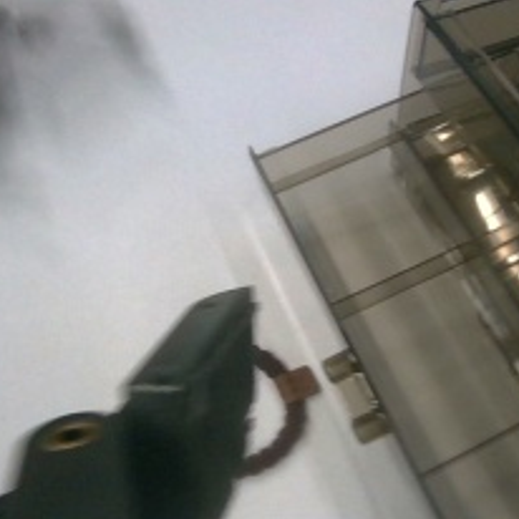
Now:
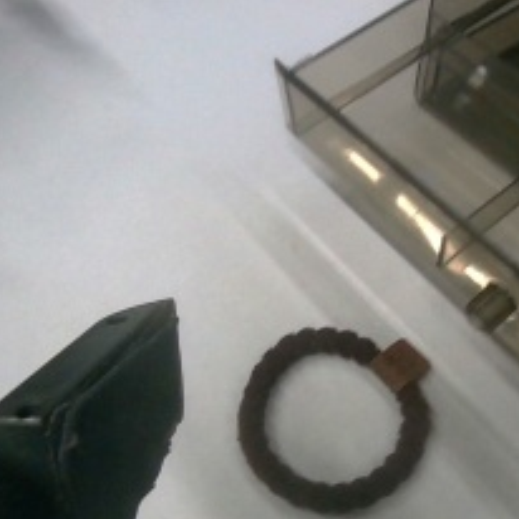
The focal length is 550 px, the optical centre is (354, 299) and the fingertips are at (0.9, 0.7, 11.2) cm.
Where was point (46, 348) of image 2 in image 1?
[64, 311]
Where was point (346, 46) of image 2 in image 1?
[306, 142]
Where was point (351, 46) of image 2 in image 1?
[310, 142]
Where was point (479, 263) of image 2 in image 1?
[349, 331]
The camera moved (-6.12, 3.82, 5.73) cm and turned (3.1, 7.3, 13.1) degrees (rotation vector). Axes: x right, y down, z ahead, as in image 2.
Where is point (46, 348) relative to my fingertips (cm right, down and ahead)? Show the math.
Same point in image 1: (64, 311)
Lens distortion: small
Corrected for the turn = (64, 311) rotated by (-3.1, -7.3, -13.1) degrees = (-19, 422)
Parallax in y = 422 - 348 = 74 px
Pixels from centre = 422 - 299 = 123 px
Depth = (focal length * move down - pixels from centre * move ahead) / parallax = (550 * 3.82 - 123 * 5.73) / 74 = (2101 - 704.79) / 74 = 1396.21 / 74 = 18.9 cm
Right of the camera = (x - centre x) * depth / focal length = (46 - 354) * 18.9 / 550 = -10.6 cm
Down from the camera = (y - centre y) * depth / focal length = (348 - 299) * 18.9 / 550 = 1.7 cm
Offset = (right, down, depth) - fingertips = (-10.6, 1.7, 18.9) - (0.9, 0.7, 11.2) = (-11.5, 1.0, 7.7) cm
Is that point where the fingertips would close? no
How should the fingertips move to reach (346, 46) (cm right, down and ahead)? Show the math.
Same point in image 1: (306, 142)
Lens distortion: small
Corrected for the turn = (306, 142) rotated by (-3.1, -7.3, -13.1) degrees = (204, 193)
Parallax in y = 193 - 46 = 147 px
Pixels from centre = 193 - 299 = -106 px
Depth = (focal length * move down - pixels from centre * move ahead) / parallax = (550 * 3.82 - (-106) * 5.73) / 147 = (2101 - (-607.38)) / 147 = 2708.38 / 147 = 18.4 cm
Right of the camera = (x - centre x) * depth / focal length = (346 - 354) * 18.4 / 550 = -0.3 cm
Down from the camera = (y - centre y) * depth / focal length = (46 - 299) * 18.4 / 550 = -8.5 cm
Offset = (right, down, depth) - fingertips = (-0.3, -8.5, 18.4) - (0.9, 0.7, 11.2) = (-1.2, -9.2, 7.2) cm
Is that point where the fingertips would close? no
